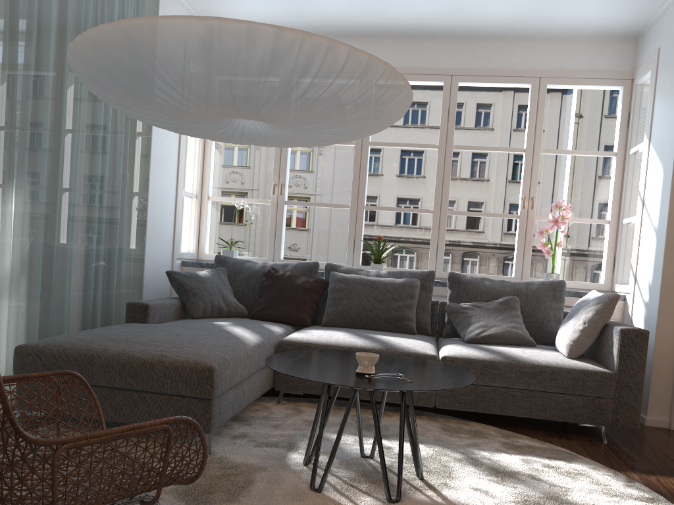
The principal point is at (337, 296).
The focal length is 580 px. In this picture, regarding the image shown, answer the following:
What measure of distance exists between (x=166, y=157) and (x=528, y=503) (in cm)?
348

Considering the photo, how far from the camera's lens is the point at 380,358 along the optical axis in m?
2.61

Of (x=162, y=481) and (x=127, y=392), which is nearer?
(x=162, y=481)

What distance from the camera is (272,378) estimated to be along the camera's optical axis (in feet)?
11.4

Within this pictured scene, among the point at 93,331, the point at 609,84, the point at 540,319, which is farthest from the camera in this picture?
the point at 609,84

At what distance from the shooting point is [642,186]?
13.5 ft

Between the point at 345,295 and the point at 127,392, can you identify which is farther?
the point at 345,295

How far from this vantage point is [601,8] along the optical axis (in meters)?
4.06

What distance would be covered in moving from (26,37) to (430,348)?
2690mm

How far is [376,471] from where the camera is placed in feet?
8.10

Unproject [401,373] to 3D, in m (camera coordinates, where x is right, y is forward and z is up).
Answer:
(0.25, 2.26, -0.30)

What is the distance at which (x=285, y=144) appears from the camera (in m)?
2.87

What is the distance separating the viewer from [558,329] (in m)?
3.68

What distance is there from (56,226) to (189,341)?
104cm

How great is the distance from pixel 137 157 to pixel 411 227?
56.7 m

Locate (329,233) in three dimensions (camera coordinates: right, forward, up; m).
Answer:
(-0.80, 61.41, 6.67)

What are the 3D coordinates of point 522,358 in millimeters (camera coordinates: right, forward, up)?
(1063, 3328, -354)

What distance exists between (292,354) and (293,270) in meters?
1.89

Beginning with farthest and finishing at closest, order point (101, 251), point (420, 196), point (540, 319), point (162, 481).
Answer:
1. point (420, 196)
2. point (540, 319)
3. point (101, 251)
4. point (162, 481)

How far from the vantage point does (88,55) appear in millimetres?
2124

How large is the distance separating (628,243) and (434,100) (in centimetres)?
3767

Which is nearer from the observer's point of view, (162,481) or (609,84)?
(162,481)

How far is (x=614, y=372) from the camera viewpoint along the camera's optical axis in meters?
3.20
